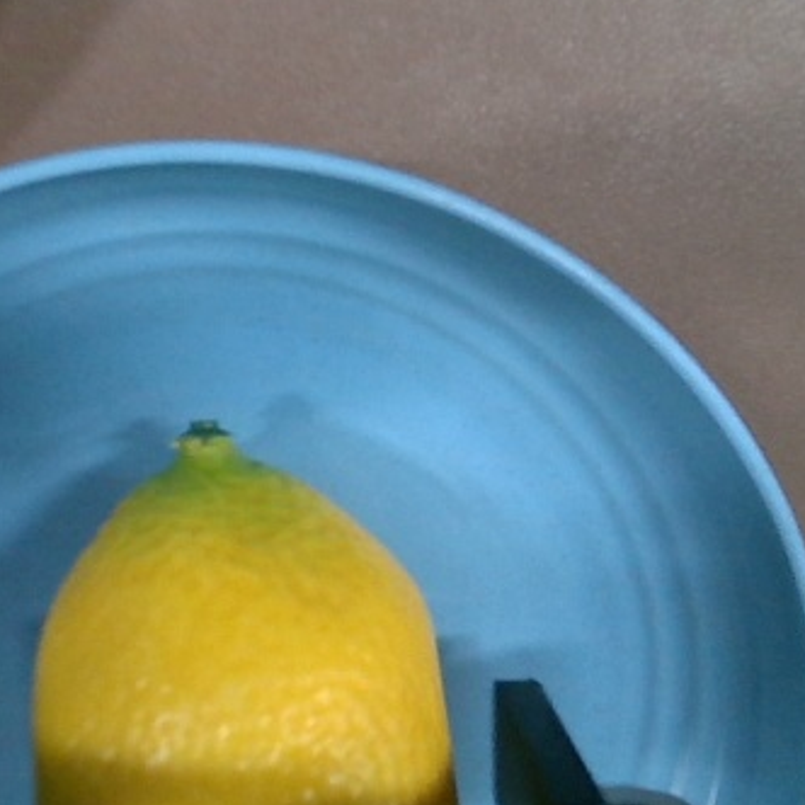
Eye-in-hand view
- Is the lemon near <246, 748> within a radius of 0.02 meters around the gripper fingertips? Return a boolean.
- False
